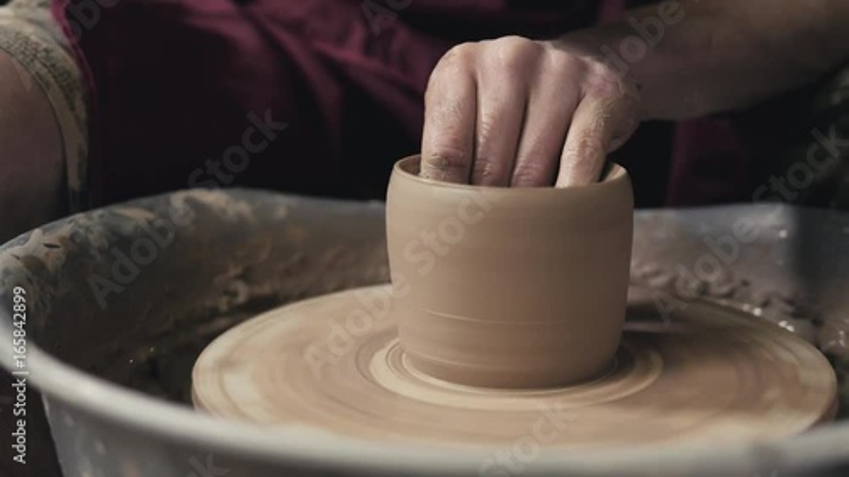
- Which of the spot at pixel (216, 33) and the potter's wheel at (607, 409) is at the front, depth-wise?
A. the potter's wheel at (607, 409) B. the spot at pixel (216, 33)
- A
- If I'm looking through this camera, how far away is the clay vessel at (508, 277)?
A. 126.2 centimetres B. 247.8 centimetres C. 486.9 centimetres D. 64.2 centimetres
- D
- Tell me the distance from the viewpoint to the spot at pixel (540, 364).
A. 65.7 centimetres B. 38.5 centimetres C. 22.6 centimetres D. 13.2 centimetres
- A
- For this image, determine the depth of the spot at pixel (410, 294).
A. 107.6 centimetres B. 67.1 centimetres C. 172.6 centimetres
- B
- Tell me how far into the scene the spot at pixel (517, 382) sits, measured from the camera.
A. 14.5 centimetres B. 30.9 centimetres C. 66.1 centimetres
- C
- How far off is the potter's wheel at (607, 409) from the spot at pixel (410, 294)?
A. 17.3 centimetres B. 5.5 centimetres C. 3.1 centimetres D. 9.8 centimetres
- D
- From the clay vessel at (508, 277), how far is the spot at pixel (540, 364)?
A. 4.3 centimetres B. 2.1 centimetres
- A
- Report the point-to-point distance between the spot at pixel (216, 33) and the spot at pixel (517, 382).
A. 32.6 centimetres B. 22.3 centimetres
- A
